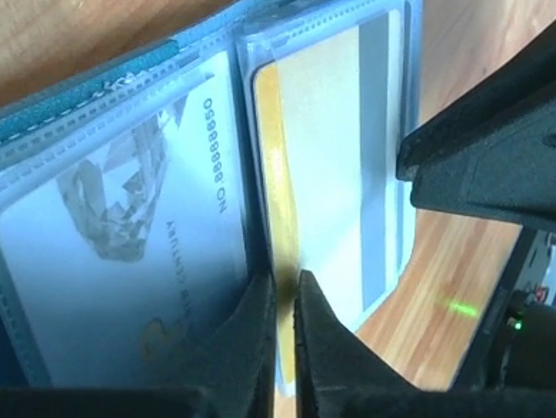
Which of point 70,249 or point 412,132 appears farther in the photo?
point 412,132

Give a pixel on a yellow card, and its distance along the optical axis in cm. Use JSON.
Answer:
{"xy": [273, 178], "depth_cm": 13.6}

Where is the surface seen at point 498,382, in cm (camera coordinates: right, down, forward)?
(13.0, 10.3, 36.3)

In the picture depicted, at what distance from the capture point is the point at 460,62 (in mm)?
244

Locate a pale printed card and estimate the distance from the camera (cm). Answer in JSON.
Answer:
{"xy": [117, 221], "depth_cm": 10.7}

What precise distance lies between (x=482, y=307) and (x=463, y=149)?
0.748 ft

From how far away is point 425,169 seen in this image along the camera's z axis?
0.157 m

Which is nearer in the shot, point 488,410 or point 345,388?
point 488,410

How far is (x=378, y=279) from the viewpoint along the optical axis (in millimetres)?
192

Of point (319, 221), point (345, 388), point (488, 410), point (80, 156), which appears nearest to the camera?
point (488, 410)

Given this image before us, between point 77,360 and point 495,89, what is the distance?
12.4 centimetres

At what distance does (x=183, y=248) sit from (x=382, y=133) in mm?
71

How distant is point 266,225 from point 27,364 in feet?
0.196

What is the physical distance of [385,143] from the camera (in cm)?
17.0

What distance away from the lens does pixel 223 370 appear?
8.4cm

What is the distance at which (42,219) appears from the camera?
0.310ft

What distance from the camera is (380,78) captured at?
0.522ft

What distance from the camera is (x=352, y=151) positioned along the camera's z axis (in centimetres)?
15.9

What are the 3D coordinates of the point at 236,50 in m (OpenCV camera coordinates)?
(-0.008, -0.032, 0.124)
